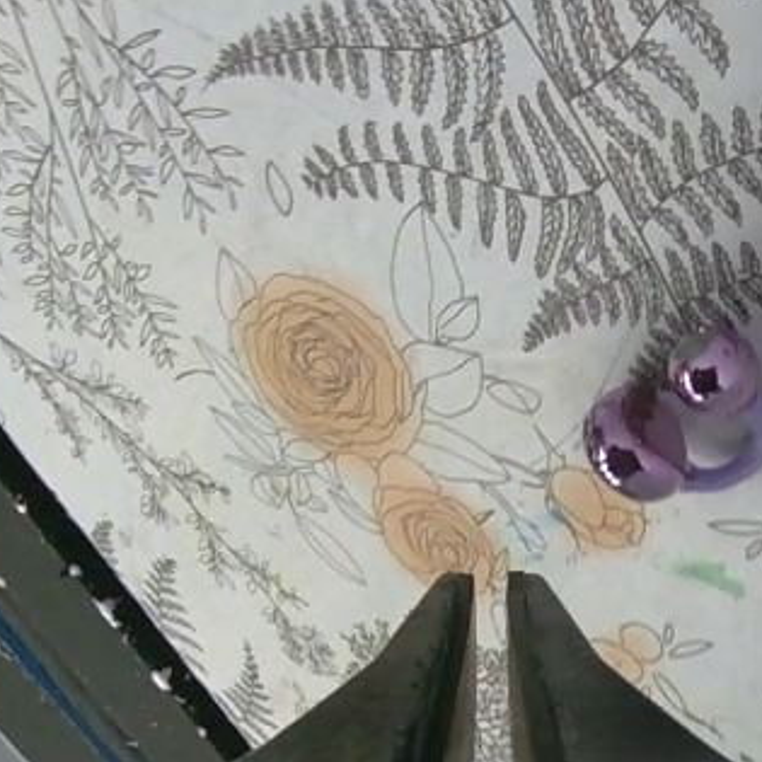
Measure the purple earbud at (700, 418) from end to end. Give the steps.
Physical span ≈ 2.7 cm
Edges: (608, 480), (761, 378)
Apparent span = √((761 - 608)² + (480 - 378)²) = 184 px
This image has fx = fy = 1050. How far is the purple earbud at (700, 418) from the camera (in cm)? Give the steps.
Depth = focal length · physical span / apparent span = 1050 · 2.7 / 184 = 15.4 cm
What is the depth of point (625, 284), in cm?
15.7
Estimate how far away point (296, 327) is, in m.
0.194
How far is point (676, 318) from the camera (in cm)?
15.6
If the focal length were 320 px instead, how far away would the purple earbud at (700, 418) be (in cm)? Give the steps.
Depth = focal length · physical span / apparent span = 320 · 2.7 / 184 = 4.7 cm
